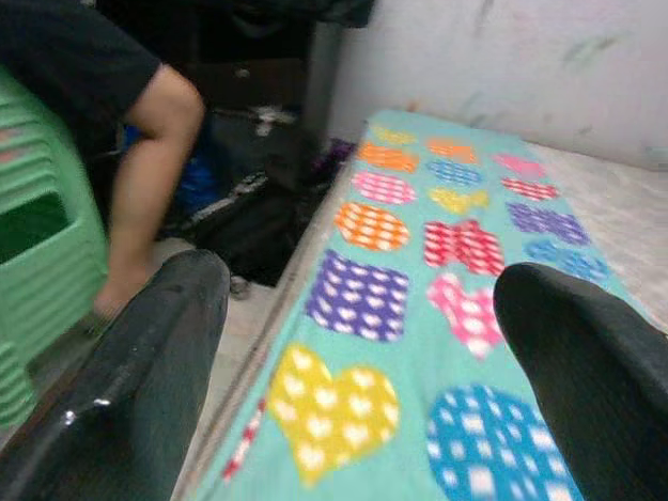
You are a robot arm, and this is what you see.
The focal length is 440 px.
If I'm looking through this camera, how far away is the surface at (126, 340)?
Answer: 6.4 cm
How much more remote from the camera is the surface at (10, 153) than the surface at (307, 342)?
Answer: 23.0 cm
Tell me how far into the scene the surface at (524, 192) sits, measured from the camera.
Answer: 93.9 cm
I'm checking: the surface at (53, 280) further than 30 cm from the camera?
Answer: yes
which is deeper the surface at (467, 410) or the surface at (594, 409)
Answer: the surface at (467, 410)
